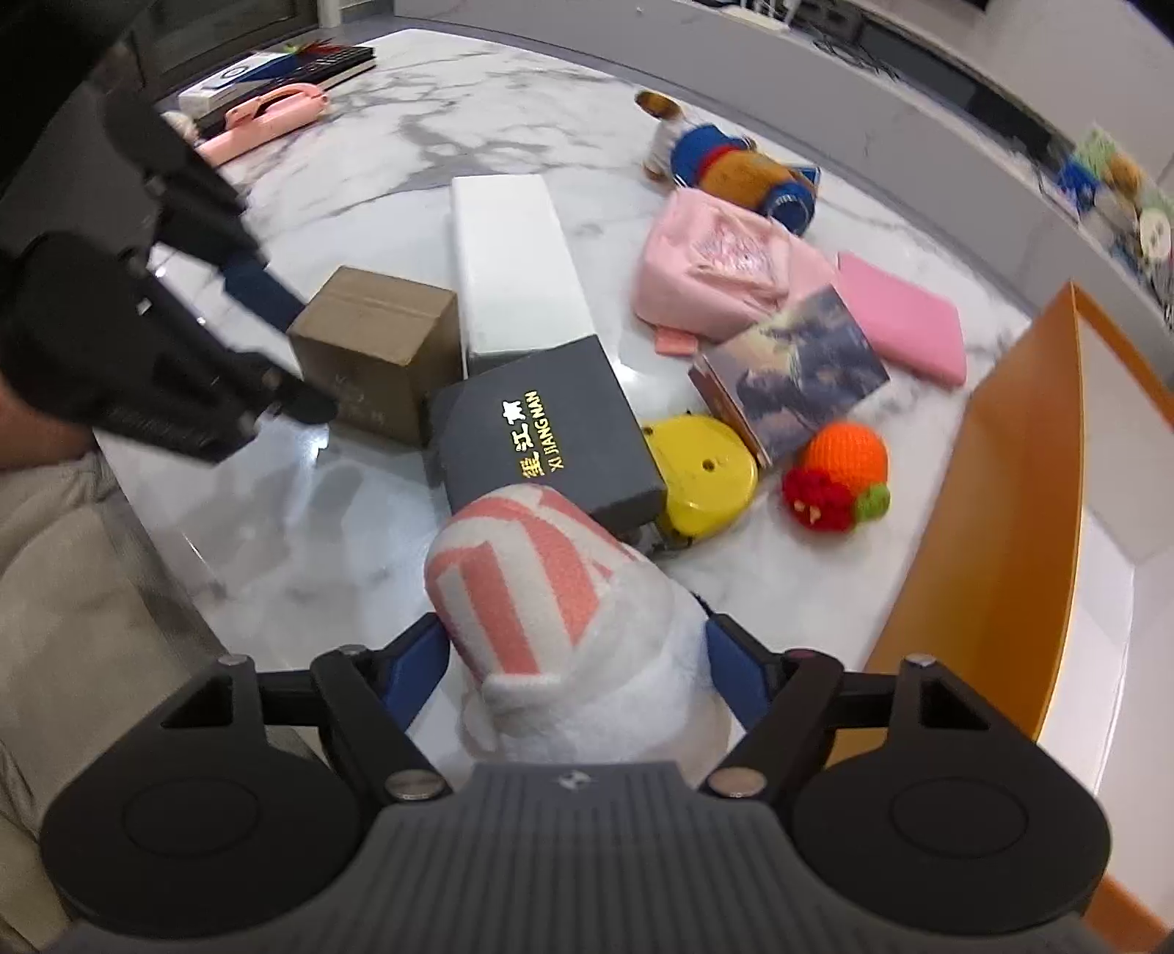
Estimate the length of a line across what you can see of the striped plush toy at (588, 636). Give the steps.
Actual size ≈ 5.6 cm
Opposite edges: (467, 670), (701, 606)
Apparent size = sqrt((701 - 467)^2 + (670 - 606)^2) = 243 px
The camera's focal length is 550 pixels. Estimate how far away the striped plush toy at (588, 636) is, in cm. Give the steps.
Distance = focal length * actual size / apparent size = 550 * 5.6 / 243 = 12.7 cm
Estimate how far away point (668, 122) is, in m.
0.313
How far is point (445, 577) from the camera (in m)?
0.124
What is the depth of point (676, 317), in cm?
26.7
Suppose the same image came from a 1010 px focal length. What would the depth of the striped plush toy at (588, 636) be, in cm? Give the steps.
Distance = focal length * actual size / apparent size = 1010 * 5.6 / 243 = 23.3 cm
